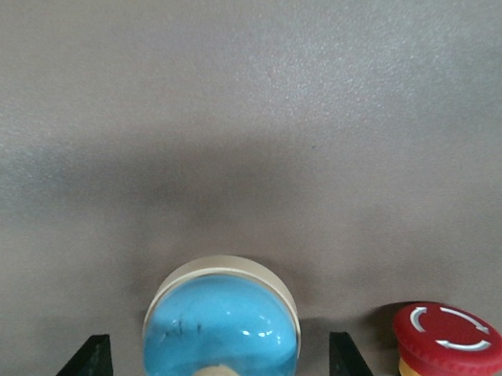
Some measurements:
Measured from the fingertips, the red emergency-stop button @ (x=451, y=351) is 9.1 cm away.
